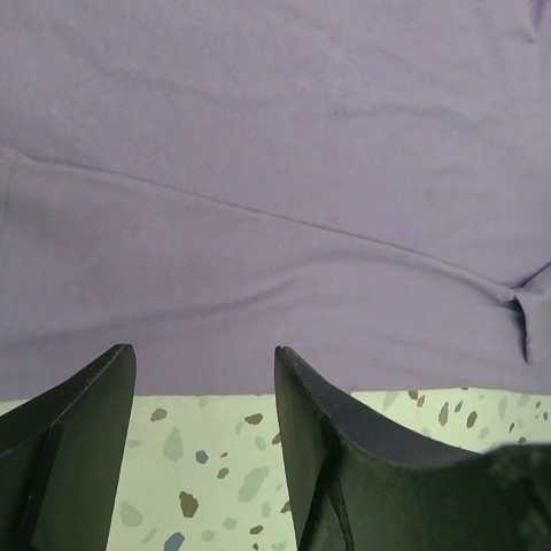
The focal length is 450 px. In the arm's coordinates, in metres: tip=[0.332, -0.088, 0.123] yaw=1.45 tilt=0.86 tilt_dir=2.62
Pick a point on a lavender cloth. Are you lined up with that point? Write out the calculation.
Lavender cloth: at (347, 183)
Going straight down, the gripper lands at: (126, 308)
Gap right in the picture ~ 0.155 m
Gap up in the picture ~ 0.080 m
Picture right, in the arm's axes = (cos(yaw), sin(yaw)) = (cos(1.45), sin(1.45)) = (0.121, 0.993)
Picture up, in the arm's axes = (-sin(yaw), cos(yaw)) = (-0.993, 0.121)
Move = gap right * picture right + gap up * picture up = 0.155 * (0.121, 0.993) + 0.080 * (-0.993, 0.121) = (-0.061, 0.164) m
Target = tip + move = (0.332, -0.088) + (-0.061, 0.164) = (0.271, 0.076) m
Length of the move = sqrt((-0.061)**2 + 0.164**2) = 0.175 m
Lined up (within 0.02 m)? 0.175 >= 0.02, so no
